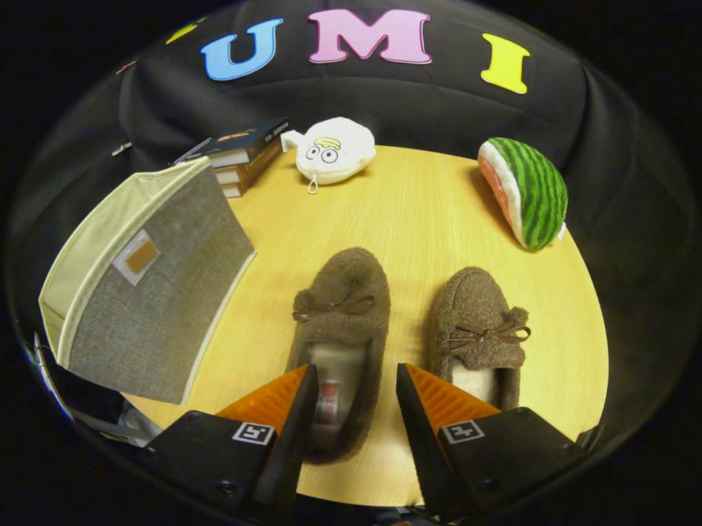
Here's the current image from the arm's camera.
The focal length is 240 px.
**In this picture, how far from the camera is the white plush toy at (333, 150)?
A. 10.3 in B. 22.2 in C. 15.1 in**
C

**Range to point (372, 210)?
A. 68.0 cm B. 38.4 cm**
B

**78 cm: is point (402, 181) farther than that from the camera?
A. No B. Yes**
A

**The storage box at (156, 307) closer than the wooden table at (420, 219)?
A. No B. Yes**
B

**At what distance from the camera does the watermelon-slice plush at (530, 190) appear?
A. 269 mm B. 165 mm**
A

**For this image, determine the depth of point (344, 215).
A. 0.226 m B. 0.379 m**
B

